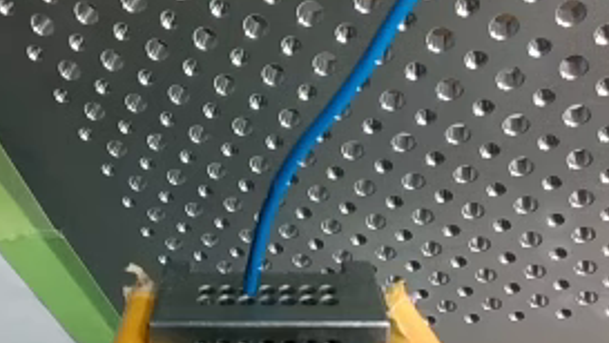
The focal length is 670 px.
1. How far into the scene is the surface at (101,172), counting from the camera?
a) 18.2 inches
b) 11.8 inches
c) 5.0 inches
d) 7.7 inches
b
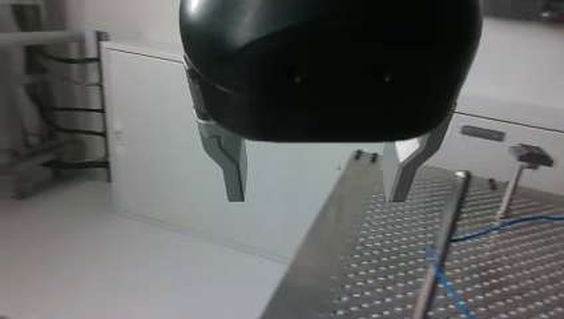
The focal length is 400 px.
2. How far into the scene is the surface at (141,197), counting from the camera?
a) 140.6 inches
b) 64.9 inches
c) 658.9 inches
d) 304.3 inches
b
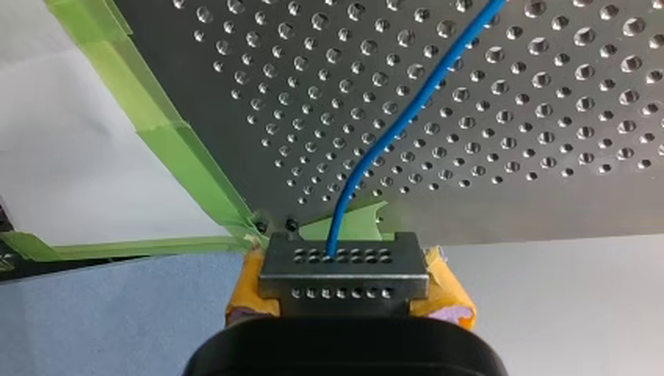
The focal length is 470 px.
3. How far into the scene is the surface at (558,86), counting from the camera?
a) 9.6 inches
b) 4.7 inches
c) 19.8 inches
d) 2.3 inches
a
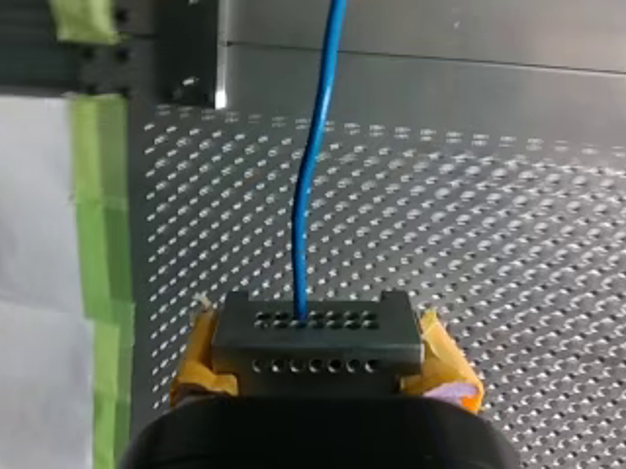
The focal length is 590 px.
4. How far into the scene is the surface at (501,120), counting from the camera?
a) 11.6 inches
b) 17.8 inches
b
